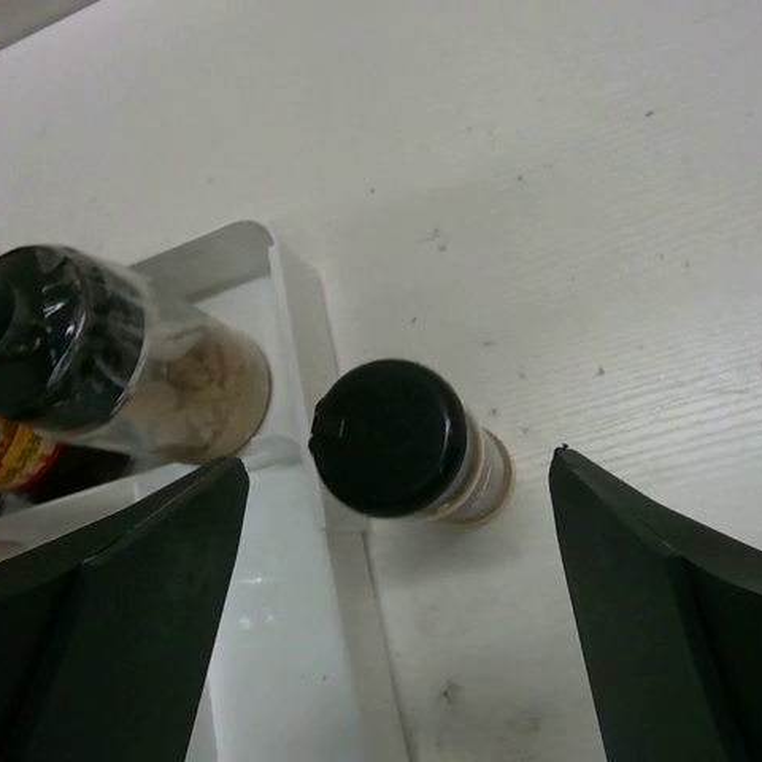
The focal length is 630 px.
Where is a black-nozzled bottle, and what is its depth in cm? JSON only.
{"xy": [67, 342], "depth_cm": 18.4}
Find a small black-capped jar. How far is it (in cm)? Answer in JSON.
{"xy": [399, 448], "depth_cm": 15.4}
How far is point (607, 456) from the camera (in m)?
0.241
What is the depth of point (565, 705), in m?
0.224
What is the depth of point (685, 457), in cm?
23.4
